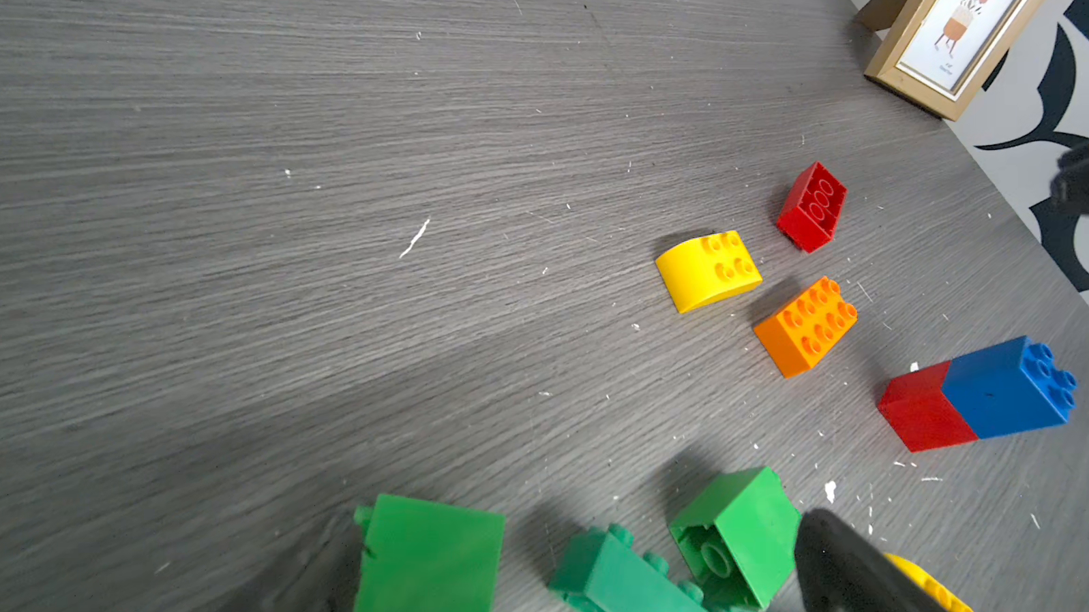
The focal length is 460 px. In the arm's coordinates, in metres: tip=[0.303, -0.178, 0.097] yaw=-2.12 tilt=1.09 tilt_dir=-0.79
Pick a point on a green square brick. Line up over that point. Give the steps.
Green square brick: at (433, 547)
Going straight down, the gripper lands at: (499, 555)
Error right in the image ≈ -0.019 m
Error up in the image ≈ 0.002 m
Image right, in the arm's axes = (cos(yaw), sin(yaw)) = (cos(-2.12), sin(-2.12)) = (-0.522, -0.853)
Image up, in the arm's axes = (-sin(yaw), cos(yaw)) = (0.853, -0.522)
Move = error right × image right + error up × image up = -0.019 × (-0.522, -0.853) + 0.002 × (0.853, -0.522) = (0.012, 0.015) m
Goal = tip + move = (0.303, -0.178) + (0.012, 0.015) = (0.315, -0.163) m
Length of the move = √(0.012² + 0.015²) = 0.019 m
Lined up to begin with (within 0.02 m)? 0.019 < 0.02, so yes
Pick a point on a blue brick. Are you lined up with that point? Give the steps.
Blue brick: at (1006, 388)
Going straight down, the gripper lands at: (499, 555)
Error right in the image ≈ 0.251 m
Error up in the image ≈ 0.070 m
Image right, in the arm's axes = (cos(yaw), sin(yaw)) = (cos(-2.12), sin(-2.12)) = (-0.522, -0.853)
Image up, in the arm's axes = (-sin(yaw), cos(yaw)) = (0.853, -0.522)
Move = error right × image right + error up × image up = 0.251 × (-0.522, -0.853) + 0.070 × (0.853, -0.522) = (-0.071, -0.251) m
Goal = tip + move = (0.303, -0.178) + (-0.071, -0.251) = (0.232, -0.429) m
Length of the move = √((-0.071)² + (-0.251)²) = 0.261 m
Lined up (within 0.02 m)? 0.261 ≥ 0.02, so no
